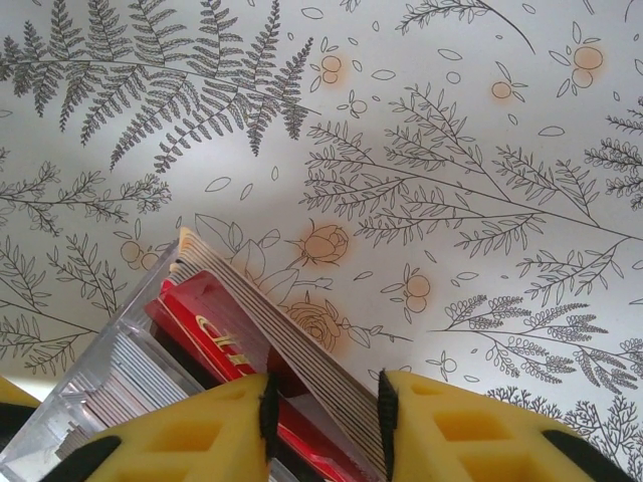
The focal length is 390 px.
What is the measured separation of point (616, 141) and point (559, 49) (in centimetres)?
4.9

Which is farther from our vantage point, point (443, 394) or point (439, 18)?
point (439, 18)

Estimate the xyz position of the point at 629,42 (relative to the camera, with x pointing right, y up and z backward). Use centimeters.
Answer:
(14.0, 9.1, -17.9)

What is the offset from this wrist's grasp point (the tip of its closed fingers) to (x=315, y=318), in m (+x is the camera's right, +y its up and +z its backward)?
(-0.005, 0.001, -0.080)

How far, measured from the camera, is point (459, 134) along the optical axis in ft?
0.58

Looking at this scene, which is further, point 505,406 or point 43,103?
point 43,103

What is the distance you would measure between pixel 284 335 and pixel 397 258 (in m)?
0.09

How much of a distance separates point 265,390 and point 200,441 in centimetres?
1.5

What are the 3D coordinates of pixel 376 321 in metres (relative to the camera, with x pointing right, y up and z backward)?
(0.023, -0.036, -0.172)

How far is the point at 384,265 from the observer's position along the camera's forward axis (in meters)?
0.17

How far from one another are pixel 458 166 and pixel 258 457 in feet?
0.49

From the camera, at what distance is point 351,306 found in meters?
0.17

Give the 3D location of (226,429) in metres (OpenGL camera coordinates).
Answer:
(-0.017, -0.032, -0.066)

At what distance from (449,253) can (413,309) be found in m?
0.03

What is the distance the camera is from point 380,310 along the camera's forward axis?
17.2cm

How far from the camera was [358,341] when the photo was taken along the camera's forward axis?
0.17 metres

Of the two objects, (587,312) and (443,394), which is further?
(587,312)

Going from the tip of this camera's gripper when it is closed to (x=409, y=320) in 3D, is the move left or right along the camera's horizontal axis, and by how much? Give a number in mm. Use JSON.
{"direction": "right", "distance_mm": 36}

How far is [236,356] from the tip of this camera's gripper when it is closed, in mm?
24

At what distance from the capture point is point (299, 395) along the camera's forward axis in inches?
3.74

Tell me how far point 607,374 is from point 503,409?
0.14 metres

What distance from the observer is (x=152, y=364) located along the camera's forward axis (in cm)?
9.6

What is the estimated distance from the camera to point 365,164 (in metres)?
0.18

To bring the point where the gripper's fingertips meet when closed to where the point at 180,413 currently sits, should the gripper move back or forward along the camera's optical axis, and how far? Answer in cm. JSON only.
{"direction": "back", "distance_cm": 2.3}

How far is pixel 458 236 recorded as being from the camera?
0.17 m
